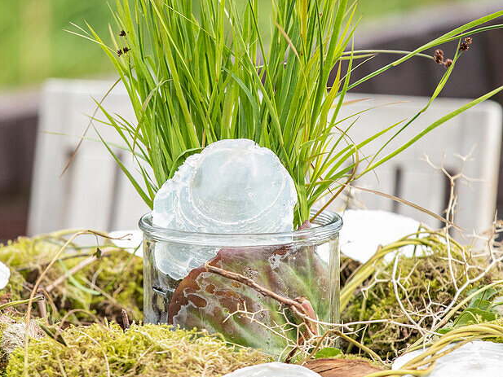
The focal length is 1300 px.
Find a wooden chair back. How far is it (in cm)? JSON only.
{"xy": [369, 114], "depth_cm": 133.6}
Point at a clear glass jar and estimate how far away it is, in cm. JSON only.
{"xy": [245, 282], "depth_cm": 74.1}
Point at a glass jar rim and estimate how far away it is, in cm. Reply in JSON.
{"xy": [244, 238], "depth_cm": 75.3}
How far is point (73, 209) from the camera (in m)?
1.464
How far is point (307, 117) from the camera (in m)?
0.798
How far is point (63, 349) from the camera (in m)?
0.712
